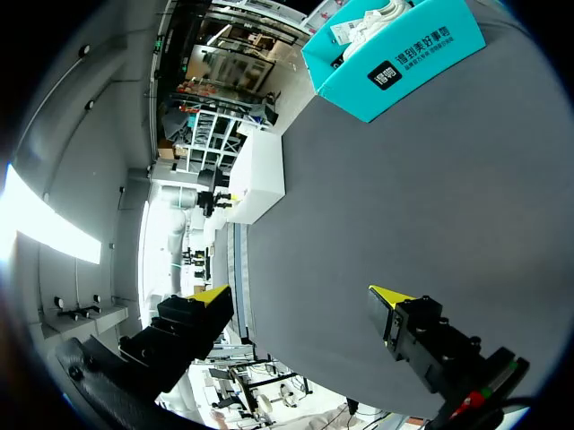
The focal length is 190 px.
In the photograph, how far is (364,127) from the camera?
398mm

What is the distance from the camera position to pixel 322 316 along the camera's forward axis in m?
0.460

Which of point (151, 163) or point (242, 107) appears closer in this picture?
point (242, 107)

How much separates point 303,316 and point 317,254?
20.7 cm

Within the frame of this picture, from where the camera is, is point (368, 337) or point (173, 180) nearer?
point (368, 337)

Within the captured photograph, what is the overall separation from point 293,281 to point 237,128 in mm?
3688

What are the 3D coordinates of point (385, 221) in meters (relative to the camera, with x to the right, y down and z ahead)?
(0.165, 0.002, 0.342)

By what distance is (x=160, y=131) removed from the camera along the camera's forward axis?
3423mm

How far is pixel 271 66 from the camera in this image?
384.2 cm

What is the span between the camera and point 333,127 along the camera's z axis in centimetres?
49.7

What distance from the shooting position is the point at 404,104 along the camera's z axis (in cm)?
29.8

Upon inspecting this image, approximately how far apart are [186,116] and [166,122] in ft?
1.439

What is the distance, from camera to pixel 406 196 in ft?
0.997

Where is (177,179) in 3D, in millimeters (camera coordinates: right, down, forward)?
(-3333, -1106, 4225)

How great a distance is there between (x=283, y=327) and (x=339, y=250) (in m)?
0.410

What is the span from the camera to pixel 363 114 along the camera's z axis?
1.184 feet

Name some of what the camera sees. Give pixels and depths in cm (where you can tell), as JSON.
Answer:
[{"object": "teal box", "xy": [395, 63]}, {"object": "white box", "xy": [261, 179], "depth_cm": 66.1}]

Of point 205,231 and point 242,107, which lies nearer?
point 205,231
